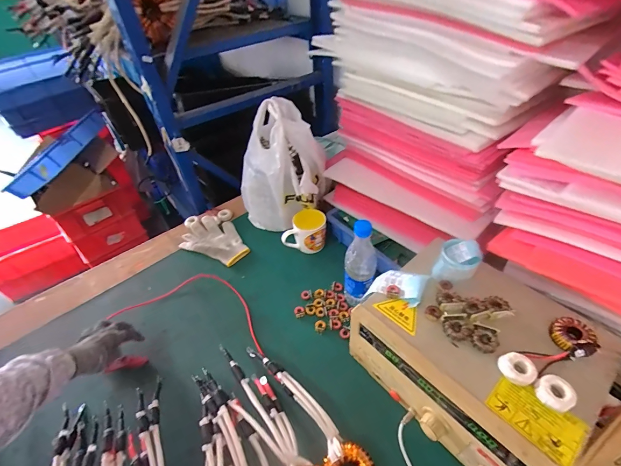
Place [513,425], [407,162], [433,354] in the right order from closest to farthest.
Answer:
1. [513,425]
2. [433,354]
3. [407,162]

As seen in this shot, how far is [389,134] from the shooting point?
2.400 ft

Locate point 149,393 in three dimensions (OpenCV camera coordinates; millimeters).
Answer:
(-287, 286, 554)

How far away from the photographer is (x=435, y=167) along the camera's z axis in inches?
26.40

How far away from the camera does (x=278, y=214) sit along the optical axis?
2.856 feet

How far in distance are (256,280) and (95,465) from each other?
17.12 inches

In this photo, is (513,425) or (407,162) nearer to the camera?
(513,425)

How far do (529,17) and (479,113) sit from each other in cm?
17.3

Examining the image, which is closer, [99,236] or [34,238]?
[99,236]

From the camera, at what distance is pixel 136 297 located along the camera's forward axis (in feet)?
2.52

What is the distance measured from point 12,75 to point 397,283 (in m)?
1.77

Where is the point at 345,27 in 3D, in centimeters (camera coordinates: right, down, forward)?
(7.8, -45.2, 68.6)

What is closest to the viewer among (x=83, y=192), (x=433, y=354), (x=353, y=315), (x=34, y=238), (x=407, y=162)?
(x=433, y=354)

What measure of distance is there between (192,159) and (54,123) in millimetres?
934

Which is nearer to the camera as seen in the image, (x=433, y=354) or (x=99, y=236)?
(x=433, y=354)

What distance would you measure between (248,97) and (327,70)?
29.9cm

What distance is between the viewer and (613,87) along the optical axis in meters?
0.40

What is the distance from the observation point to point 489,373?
435mm

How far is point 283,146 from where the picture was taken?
71.0cm

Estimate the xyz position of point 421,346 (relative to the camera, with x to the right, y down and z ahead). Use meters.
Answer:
(0.167, 0.172, 0.471)

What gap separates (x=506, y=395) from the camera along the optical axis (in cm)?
41.2

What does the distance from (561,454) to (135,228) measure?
163.4cm

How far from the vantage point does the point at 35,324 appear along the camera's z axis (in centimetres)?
73.8
